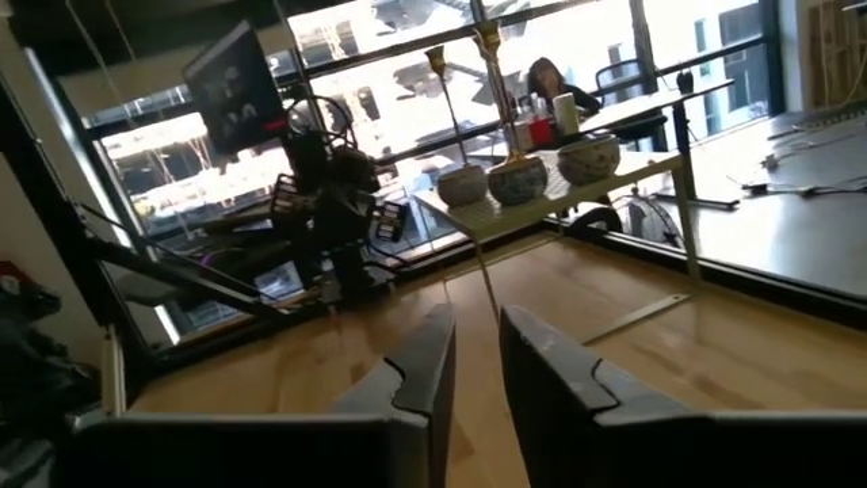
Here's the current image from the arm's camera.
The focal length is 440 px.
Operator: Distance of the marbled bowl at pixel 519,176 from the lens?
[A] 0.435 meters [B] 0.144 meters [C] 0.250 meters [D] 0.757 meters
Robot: A
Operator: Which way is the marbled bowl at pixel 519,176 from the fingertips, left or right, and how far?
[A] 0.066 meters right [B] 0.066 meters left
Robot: A
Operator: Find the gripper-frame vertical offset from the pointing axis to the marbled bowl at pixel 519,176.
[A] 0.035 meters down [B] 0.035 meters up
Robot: A
